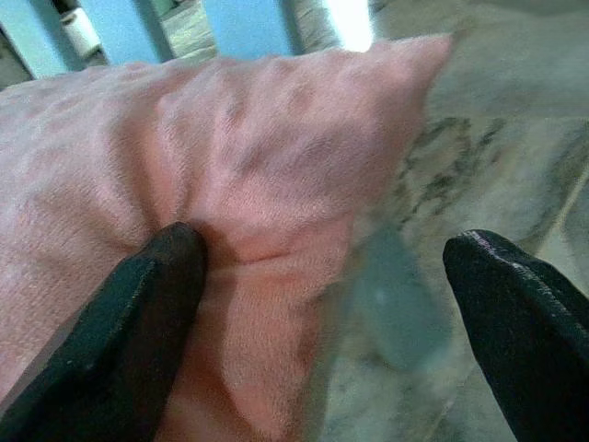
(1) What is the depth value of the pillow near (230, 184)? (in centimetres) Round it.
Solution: Approximately 10 centimetres.
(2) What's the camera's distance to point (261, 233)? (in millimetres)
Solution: Approximately 100 millimetres.
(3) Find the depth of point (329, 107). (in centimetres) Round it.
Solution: Approximately 11 centimetres.
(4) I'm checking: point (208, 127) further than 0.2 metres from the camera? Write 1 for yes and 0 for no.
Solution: 0
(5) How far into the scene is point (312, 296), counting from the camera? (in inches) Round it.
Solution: Approximately 4 inches.
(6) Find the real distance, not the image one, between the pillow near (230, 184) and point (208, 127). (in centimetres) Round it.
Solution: Approximately 2 centimetres.
